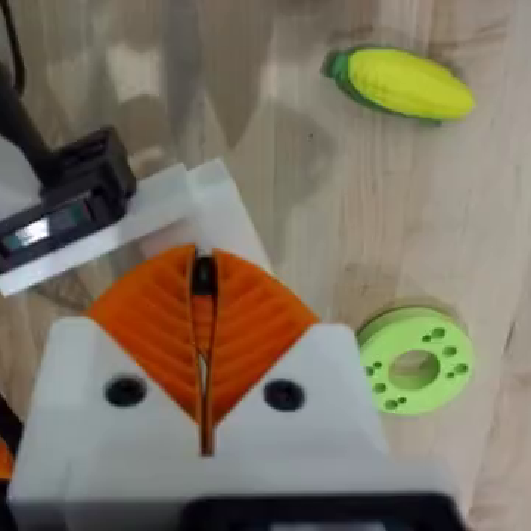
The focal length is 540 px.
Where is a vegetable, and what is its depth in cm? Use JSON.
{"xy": [401, 81], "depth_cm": 30.8}
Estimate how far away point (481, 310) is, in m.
0.41
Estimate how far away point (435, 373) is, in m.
0.41
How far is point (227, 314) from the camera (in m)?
0.17
